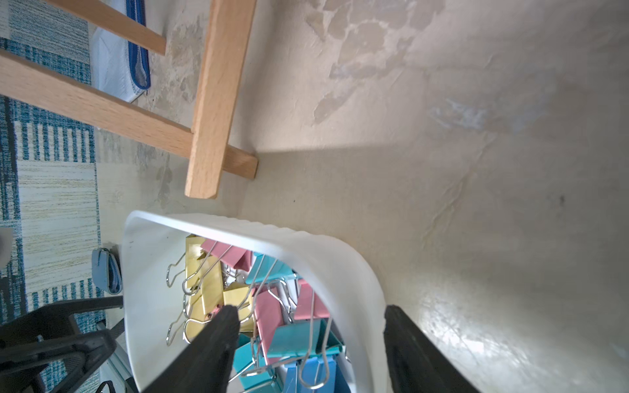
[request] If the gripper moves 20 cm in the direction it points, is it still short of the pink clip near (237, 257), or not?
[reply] no
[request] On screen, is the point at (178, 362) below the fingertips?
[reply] Yes.
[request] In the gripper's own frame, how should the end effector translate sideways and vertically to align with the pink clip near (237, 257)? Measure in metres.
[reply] Aligning the claw with the pink clip near (237, 257) in gripper coordinates takes 0.061 m to the left and 0.034 m down.
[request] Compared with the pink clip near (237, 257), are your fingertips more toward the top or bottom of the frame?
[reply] The fingertips are closer to the bottom edge than the pink clip near (237, 257).
